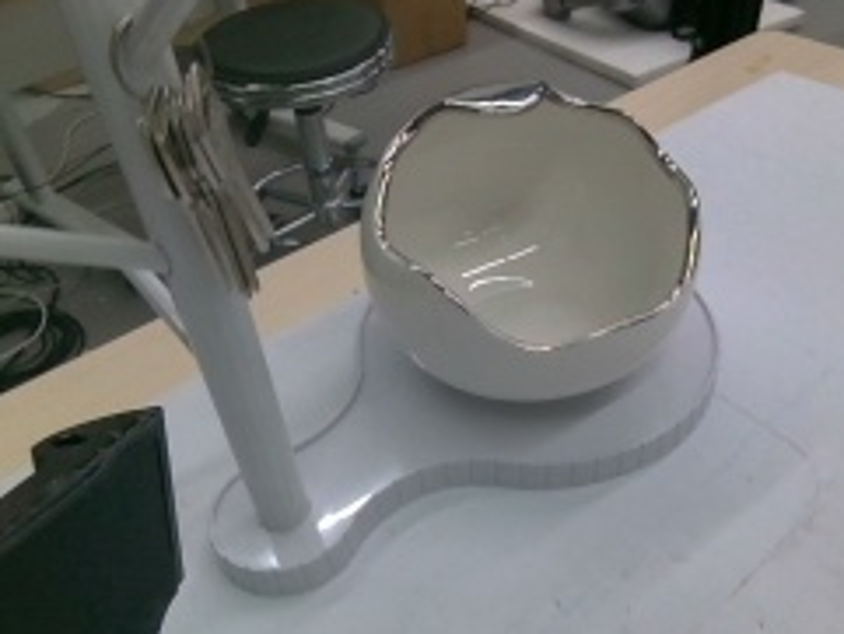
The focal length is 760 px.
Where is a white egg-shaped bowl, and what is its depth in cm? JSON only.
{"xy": [530, 201], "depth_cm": 34.7}
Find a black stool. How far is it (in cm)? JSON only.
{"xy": [295, 54], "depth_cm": 114.0}
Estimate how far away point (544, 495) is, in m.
0.309
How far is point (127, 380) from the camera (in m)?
0.386
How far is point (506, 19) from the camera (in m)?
2.280
